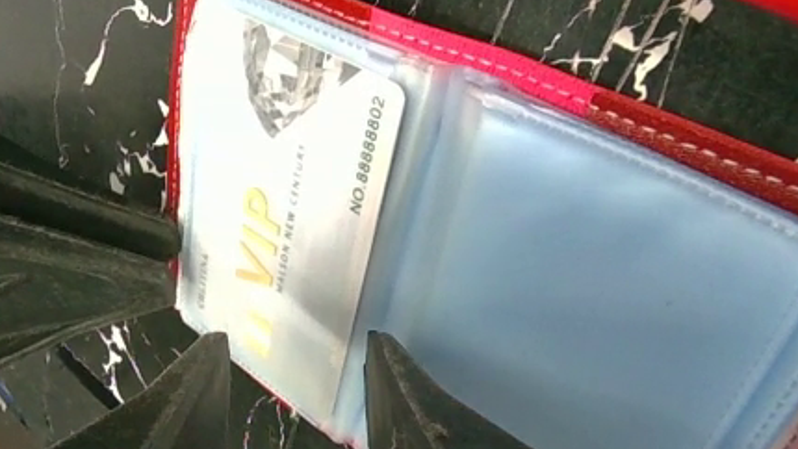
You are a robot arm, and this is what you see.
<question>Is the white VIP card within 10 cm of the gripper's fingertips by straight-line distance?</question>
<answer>yes</answer>
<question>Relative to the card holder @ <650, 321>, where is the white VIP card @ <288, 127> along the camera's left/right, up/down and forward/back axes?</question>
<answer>left: 5.8 cm, then up: 3.7 cm, then forward: 3.9 cm</answer>
